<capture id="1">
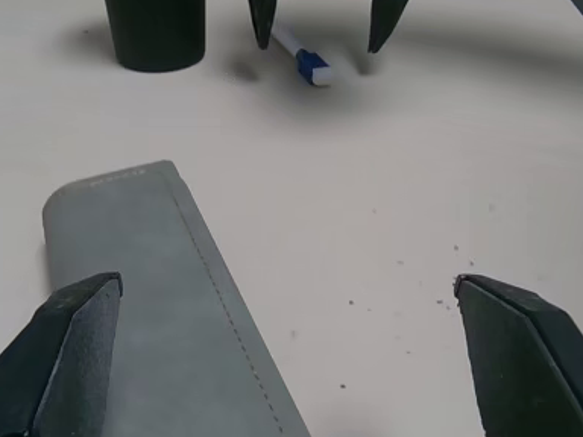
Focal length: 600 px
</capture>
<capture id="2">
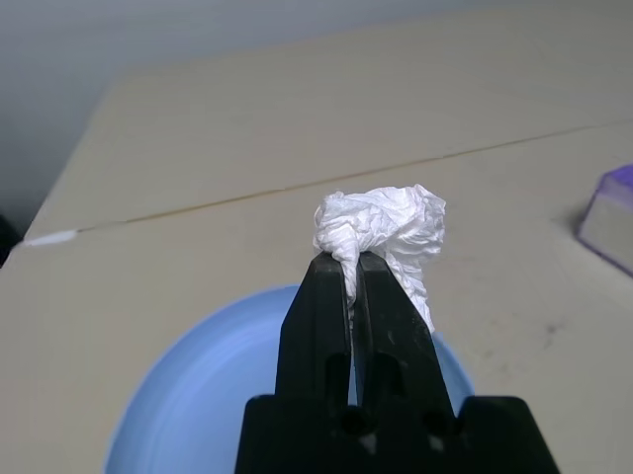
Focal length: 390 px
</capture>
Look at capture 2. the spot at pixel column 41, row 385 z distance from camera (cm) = 26.9
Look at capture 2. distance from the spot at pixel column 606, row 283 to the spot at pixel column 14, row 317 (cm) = 46.7
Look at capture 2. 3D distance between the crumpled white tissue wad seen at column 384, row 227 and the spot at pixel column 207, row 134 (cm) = 48.3
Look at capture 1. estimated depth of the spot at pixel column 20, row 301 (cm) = 21.4
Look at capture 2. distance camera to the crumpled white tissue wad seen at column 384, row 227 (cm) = 12.3
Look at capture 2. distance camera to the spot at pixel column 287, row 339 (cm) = 8.5
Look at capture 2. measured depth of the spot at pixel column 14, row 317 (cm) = 32.2
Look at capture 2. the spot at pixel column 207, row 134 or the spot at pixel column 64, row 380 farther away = spot at pixel column 207, row 134
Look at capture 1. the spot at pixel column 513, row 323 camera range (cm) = 10.1
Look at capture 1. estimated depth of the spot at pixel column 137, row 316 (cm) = 17.1
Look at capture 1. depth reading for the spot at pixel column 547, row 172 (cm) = 29.7
